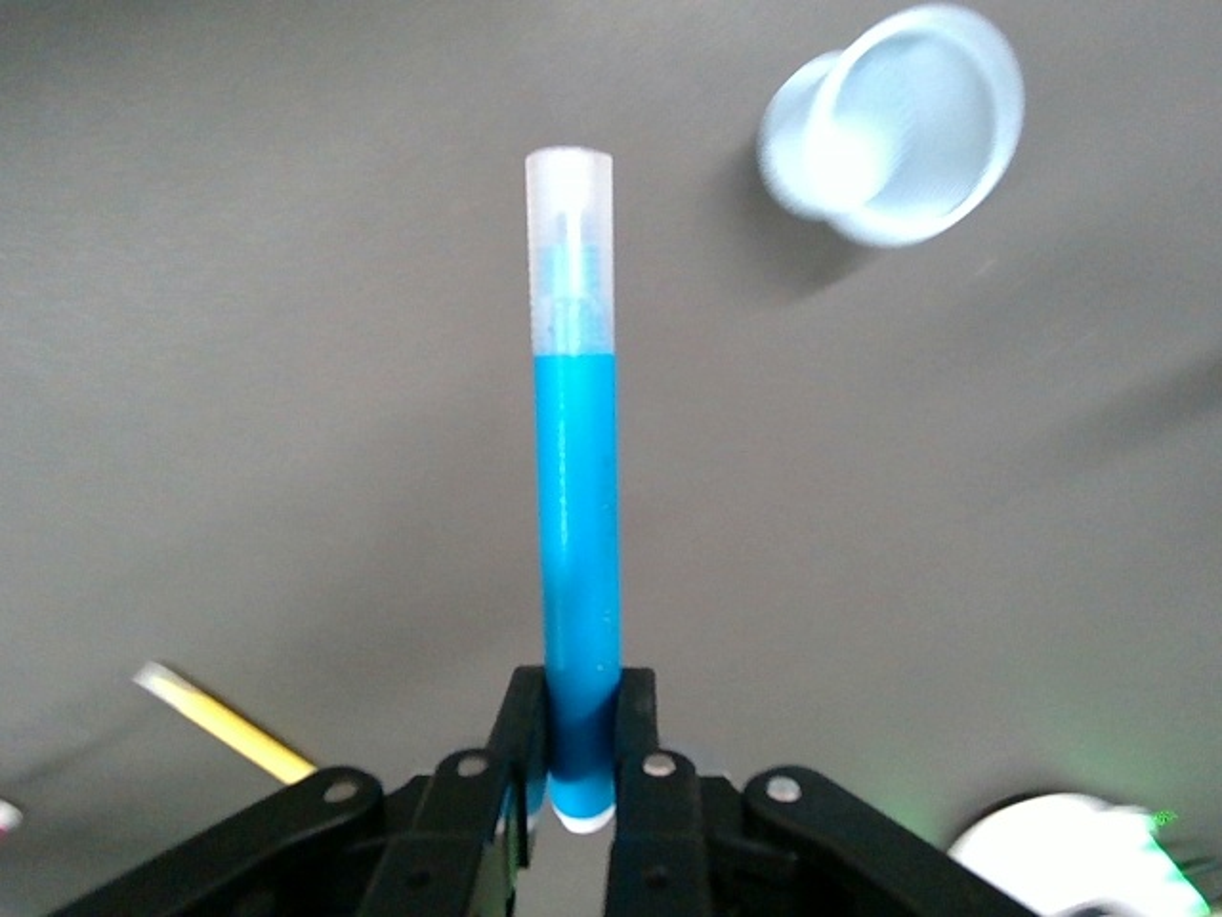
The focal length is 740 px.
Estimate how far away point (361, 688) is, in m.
0.503
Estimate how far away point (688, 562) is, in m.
0.493
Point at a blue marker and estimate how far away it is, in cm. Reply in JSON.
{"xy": [566, 176], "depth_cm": 13.0}
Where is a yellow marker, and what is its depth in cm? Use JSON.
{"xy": [167, 686], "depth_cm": 47.9}
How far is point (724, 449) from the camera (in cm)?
46.6
